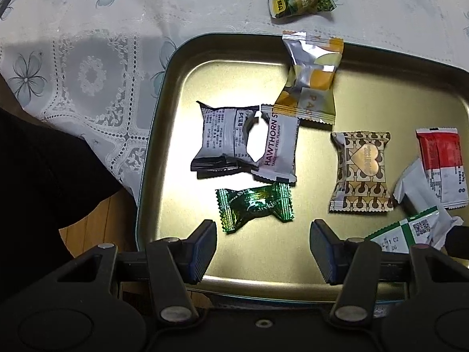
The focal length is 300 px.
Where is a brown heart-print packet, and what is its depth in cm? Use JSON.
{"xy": [362, 172], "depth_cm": 23.6}
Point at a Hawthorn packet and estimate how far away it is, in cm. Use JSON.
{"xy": [277, 146], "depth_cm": 24.1}
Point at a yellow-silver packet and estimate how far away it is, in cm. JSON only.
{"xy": [312, 76], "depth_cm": 23.1}
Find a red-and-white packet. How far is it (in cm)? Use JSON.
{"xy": [444, 164], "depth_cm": 23.8}
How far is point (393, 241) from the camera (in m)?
0.212
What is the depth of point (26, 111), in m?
0.300
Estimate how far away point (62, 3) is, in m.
0.294
